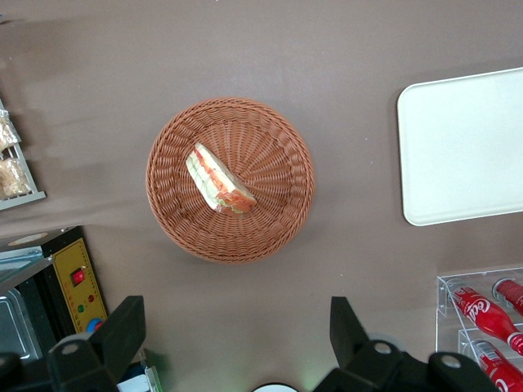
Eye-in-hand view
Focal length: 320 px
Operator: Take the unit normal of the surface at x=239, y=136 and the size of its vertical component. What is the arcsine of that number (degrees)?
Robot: 88°
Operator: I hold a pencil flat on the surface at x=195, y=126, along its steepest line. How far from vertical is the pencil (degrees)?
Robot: 37°
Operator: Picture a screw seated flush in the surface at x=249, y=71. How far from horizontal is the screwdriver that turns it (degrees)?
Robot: 90°
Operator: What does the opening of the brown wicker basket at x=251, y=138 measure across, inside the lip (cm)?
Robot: 27.4 centimetres
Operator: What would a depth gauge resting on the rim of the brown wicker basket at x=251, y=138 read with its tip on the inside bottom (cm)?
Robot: 4.4 centimetres
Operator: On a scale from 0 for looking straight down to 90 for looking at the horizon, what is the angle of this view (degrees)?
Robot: 12°
